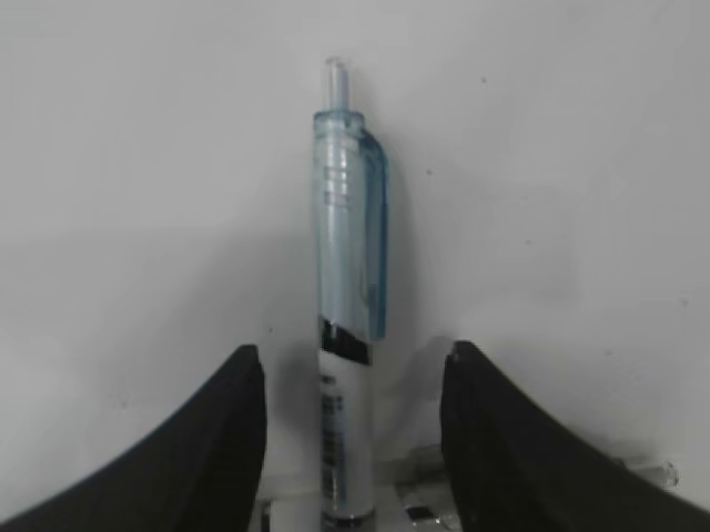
the camera and the surface at (324, 225) more than 60 mm apart?
A: No
B: Yes

B: Yes

Compute the depth of the surface at (223, 286) in camera coordinates.
A: 429 mm
B: 127 mm
C: 234 mm

B: 127 mm

If I'm looking through this camera, how far away is the surface at (310, 92)?
A: 27 mm
B: 58 mm
C: 121 mm
D: 13 mm

C: 121 mm

